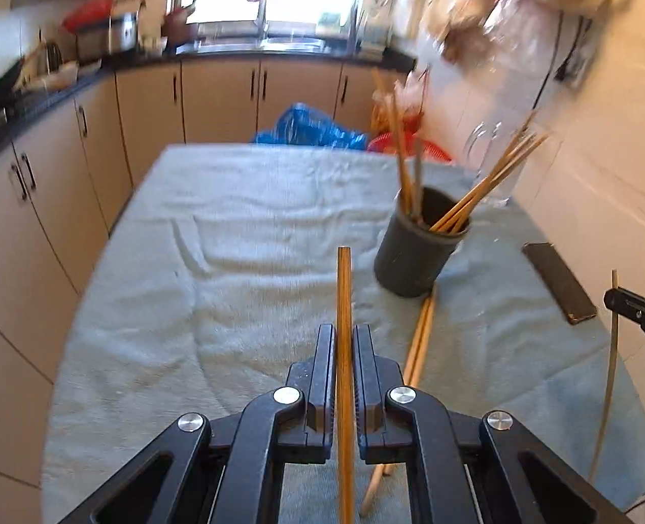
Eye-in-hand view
24 inches: is pixel column 396, row 353 farther than that from the camera?
(A) No (B) Yes
Answer:
(A)
How far away from the viewer does pixel column 332, row 229 sit?
(A) 23.7 inches (B) 15.9 inches
Answer:
(B)
Next: depth of pixel column 448, row 69 minus depth of pixel column 596, row 140.
(A) 10.3 inches (B) 20.7 inches
Answer:
(B)
For this image, determine the depth of pixel column 391, row 267.
(A) 71.8 inches (B) 12.7 inches (C) 40.3 inches (D) 22.7 inches
Answer:
(B)
which is nearer, pixel column 359, row 200 or pixel column 292, row 7
(A) pixel column 292, row 7 (B) pixel column 359, row 200
Answer:
(B)
what's the real distance pixel column 596, row 140 to pixel column 391, row 267
(A) 10.7 inches (B) 21.7 inches
Answer:
(B)
